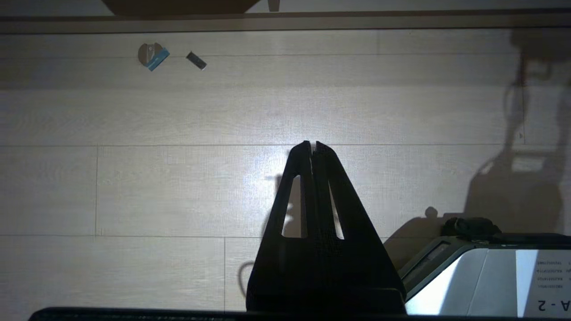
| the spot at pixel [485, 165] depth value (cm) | 61.5 |
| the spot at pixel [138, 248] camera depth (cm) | 62.4 |
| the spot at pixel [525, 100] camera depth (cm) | 61.8 |
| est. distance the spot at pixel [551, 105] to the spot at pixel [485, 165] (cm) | 19.1 |
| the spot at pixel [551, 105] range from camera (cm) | 61.7 |
